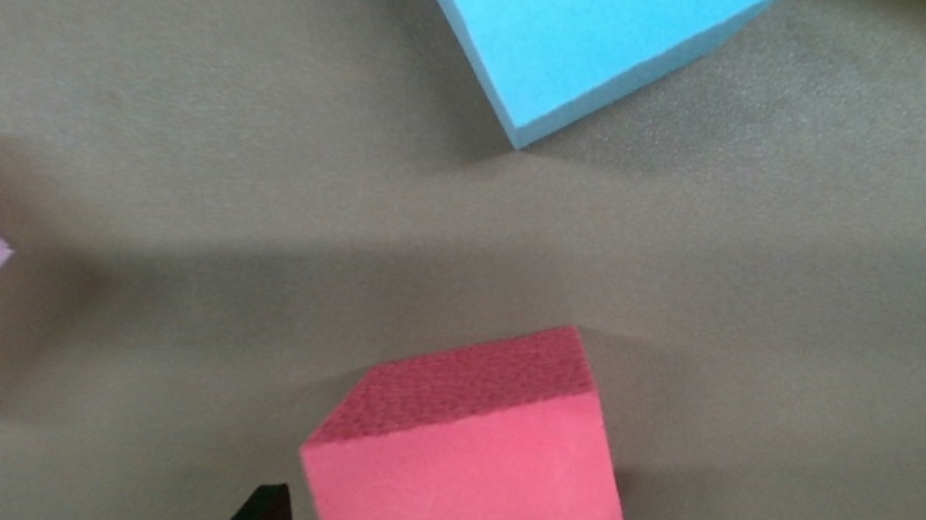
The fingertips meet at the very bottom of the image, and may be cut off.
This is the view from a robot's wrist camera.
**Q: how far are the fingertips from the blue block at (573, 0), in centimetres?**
12.5 cm from the fingertips.

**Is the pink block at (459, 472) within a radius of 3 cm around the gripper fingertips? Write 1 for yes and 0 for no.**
0

